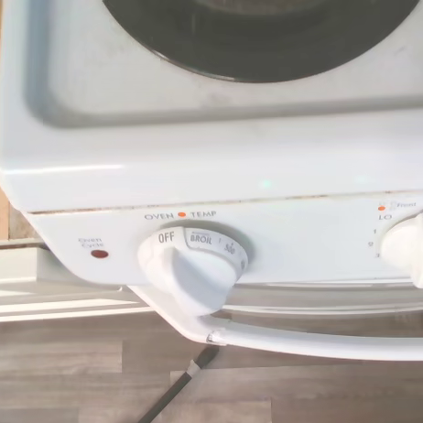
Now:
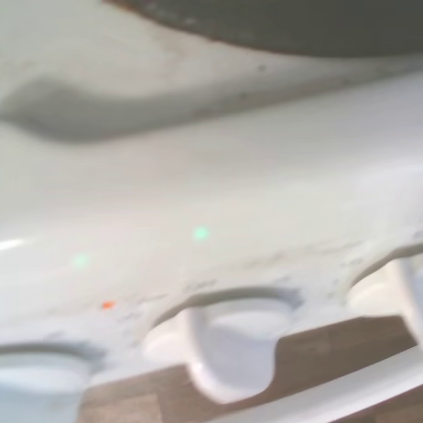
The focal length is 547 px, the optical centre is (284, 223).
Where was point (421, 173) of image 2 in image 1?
out of view
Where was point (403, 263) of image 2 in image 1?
out of view
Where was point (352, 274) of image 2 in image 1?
out of view
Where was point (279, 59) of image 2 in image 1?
out of view
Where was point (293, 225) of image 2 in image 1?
out of view
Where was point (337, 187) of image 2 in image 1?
out of view
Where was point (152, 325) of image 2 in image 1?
out of view
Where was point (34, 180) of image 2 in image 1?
out of view
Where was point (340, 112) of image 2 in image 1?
out of view
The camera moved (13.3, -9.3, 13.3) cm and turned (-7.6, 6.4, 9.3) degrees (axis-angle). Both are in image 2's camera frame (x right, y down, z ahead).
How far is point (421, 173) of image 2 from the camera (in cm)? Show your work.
Same point in image 1: out of view, so can't triangulate
Depth by eye ≈ 13.8 cm
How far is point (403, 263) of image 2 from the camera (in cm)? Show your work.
Same point in image 1: out of view, so can't triangulate
Depth by eye ≈ 16.9 cm
